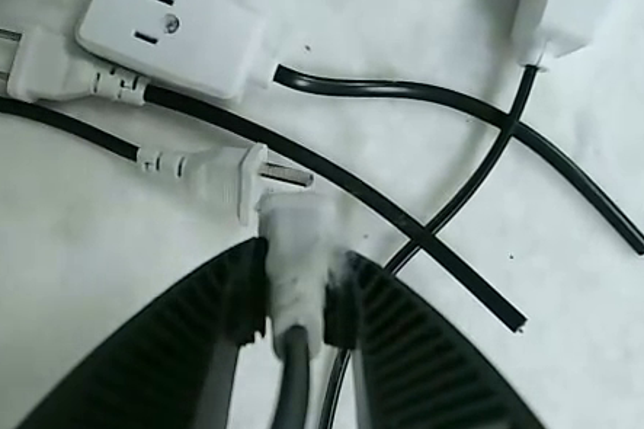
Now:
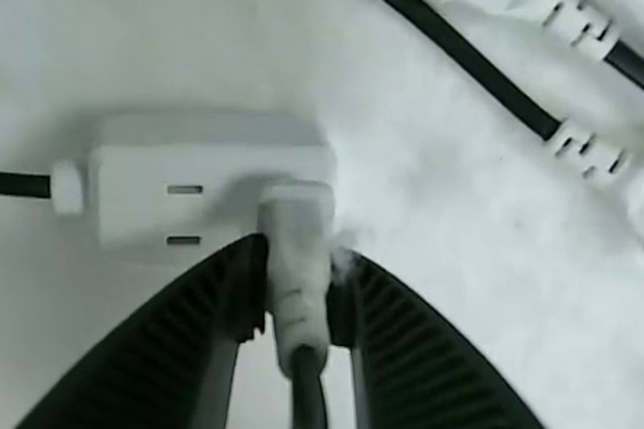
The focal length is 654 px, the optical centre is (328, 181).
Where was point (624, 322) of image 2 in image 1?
hidden
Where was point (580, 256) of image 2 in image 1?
[206, 241]
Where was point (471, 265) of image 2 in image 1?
[131, 275]
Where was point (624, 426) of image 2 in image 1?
hidden
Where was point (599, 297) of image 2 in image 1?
hidden
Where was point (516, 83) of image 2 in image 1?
[113, 136]
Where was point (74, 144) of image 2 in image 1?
out of view
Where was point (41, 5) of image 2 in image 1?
out of view
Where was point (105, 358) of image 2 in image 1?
on the gripper
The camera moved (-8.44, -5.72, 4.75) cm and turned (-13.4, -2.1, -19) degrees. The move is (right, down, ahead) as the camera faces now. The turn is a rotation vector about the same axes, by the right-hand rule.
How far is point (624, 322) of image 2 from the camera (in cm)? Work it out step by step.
In image 1: hidden, so can't triangulate
Depth ≈ 15.5 cm
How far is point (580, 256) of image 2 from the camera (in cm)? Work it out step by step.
In image 1: (206, 241)
Lens distortion: small
Corrected for the turn = (206, 241) rotated by (13.4, 2.1, 19) degrees = (241, 51)
Shift in x = 241 - 580 = -339 px
Pixels from centre = 241 - 328 = -87 px
Depth = (focal length · move right - pixels from centre · move ahead) / shift = (654 · (-8.44) - (-87) · 4.75) / (-339) = (-5519.76 - (-413.25)) / (-339) = -5106.51 / (-339) = 15.1 cm
